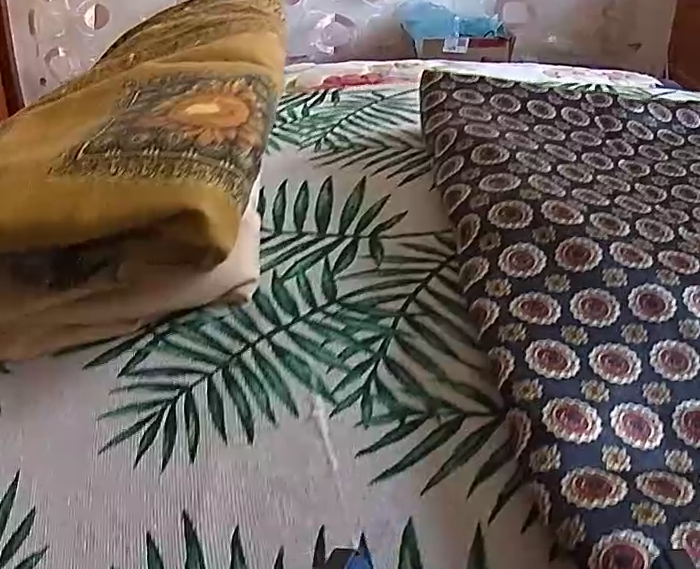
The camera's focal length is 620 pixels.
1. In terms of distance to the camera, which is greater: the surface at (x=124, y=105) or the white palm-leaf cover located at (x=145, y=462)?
surface at (x=124, y=105)
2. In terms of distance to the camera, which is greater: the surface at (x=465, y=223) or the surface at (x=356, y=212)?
surface at (x=356, y=212)
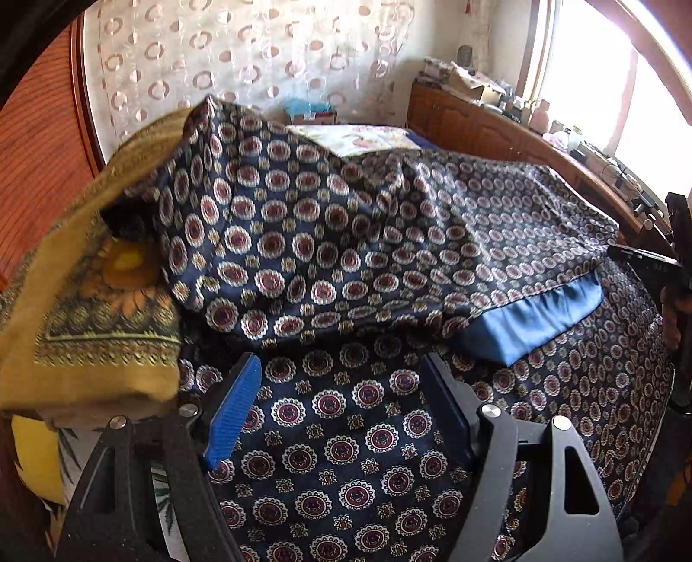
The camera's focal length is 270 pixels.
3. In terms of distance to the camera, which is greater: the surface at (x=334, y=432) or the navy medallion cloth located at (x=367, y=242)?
navy medallion cloth located at (x=367, y=242)
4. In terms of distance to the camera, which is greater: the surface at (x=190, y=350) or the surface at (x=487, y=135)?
surface at (x=487, y=135)
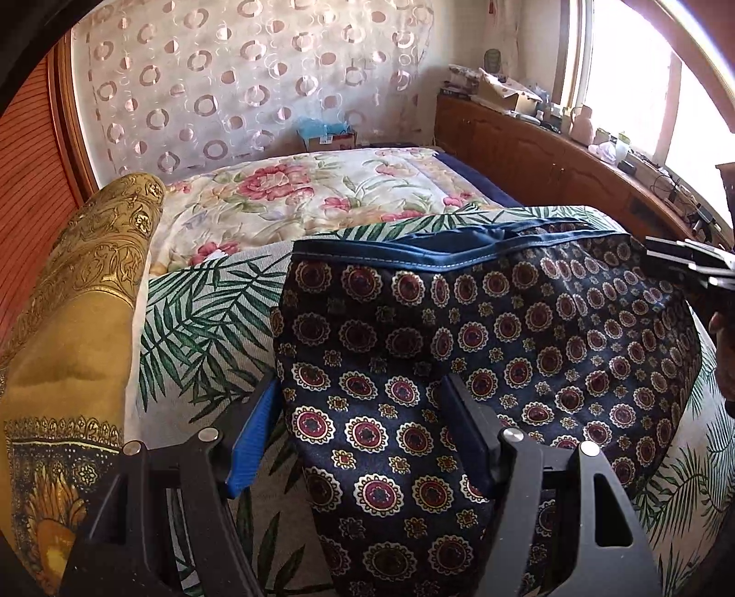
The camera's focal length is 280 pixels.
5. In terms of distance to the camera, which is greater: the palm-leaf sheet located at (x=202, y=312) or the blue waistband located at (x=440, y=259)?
palm-leaf sheet
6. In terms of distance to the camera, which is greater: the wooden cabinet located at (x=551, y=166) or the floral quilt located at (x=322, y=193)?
wooden cabinet
